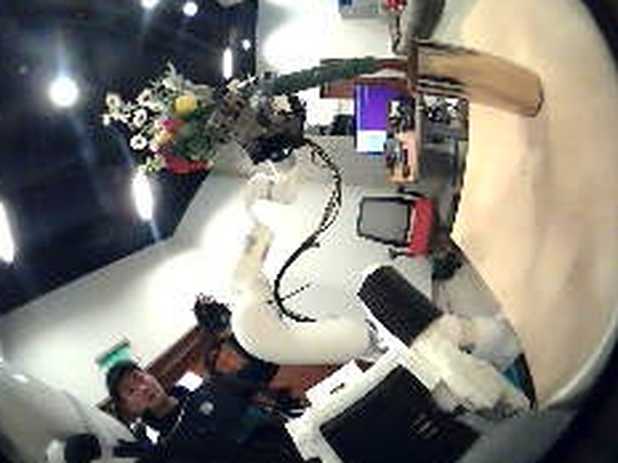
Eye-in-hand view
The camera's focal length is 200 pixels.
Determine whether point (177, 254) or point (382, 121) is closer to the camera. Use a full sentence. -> Of point (177, 254) and point (382, 121), the shallower in depth is point (382, 121).
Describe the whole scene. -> The view is turned on its side, with a dark ceiling and bright lights at the left and a pale, light-brown surface at the right. A white robot arm with a black cable is in the middle, near a bunch of white, yellow and red flowers and a screen showing purple. A person in a dark cap and dark clothes is at the lower left, looking toward the camera.
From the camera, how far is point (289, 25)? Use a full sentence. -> The depth of point (289, 25) is 2.89 m.
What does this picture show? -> It shows a tilted, wide-angle view of an indoor space with a white robot arm, a bunch of colorful flowers, a lit screen and a person in a dark cap.
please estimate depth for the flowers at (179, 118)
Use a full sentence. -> The flowers at (179, 118) has a depth from the camera of 0.30 m.
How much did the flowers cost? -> Can't tell from the photo.
